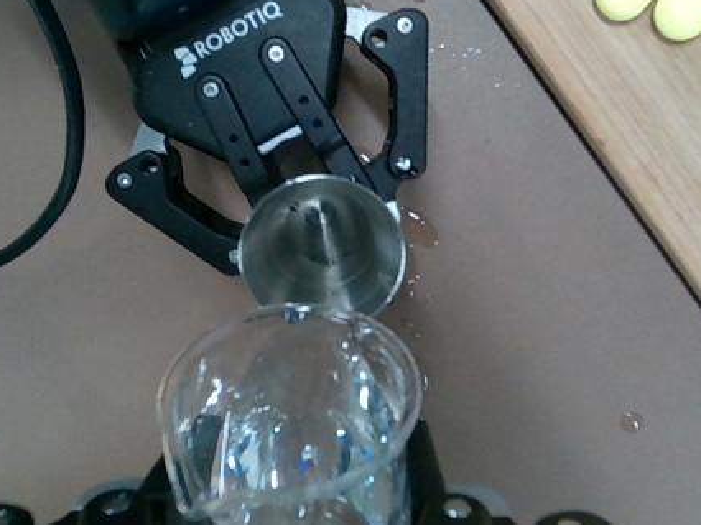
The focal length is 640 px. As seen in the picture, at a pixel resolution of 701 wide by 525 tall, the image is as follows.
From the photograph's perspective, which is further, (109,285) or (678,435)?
(109,285)

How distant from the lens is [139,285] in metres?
0.328

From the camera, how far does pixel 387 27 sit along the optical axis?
7.80 inches

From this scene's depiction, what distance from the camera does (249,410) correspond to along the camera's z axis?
0.466 feet

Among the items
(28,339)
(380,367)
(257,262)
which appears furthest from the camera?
(28,339)

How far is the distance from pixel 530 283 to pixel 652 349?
2.52 inches

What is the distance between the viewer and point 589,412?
0.308 metres

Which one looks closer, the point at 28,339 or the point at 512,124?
the point at 512,124

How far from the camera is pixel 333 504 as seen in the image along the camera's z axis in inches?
5.30

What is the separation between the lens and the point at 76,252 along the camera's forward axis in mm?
330

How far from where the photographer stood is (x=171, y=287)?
1.069 ft

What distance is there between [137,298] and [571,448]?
229mm

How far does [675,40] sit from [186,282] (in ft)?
0.818

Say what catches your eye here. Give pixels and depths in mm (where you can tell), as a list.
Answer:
- glass beaker (293, 459)
- steel cup (320, 254): 181 mm

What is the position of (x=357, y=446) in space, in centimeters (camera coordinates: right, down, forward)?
(0.2, 3.9, 13.8)

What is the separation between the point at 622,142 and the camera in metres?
0.268

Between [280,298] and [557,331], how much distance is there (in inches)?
6.70

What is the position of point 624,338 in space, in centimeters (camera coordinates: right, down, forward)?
(12.8, 3.5, 30.0)
